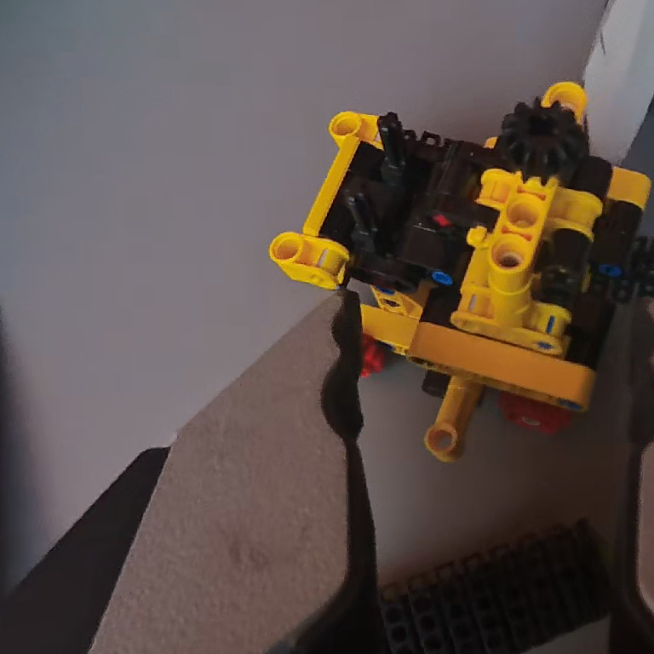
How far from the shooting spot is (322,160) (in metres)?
0.215

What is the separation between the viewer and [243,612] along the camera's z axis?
0.241 feet

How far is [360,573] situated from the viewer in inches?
2.95

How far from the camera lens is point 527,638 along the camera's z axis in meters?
0.137
